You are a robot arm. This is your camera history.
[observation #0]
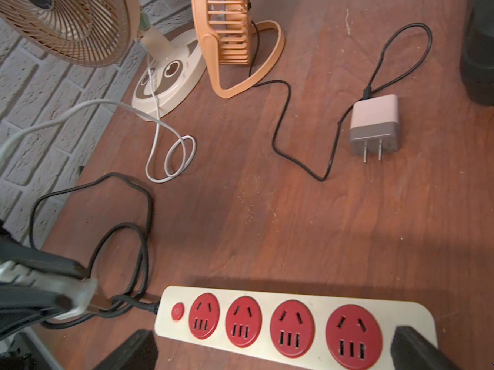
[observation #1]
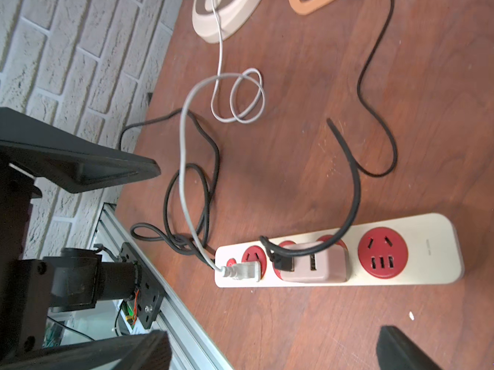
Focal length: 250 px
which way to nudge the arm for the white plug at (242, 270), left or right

left

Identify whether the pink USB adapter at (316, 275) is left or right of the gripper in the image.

right

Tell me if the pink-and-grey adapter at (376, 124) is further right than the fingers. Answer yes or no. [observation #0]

yes

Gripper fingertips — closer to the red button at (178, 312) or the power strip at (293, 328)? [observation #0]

the power strip

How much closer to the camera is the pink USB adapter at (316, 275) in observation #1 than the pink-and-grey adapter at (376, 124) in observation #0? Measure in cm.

3.3 centimeters

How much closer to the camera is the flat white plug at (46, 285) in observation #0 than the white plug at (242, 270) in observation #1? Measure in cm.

10.9 centimeters

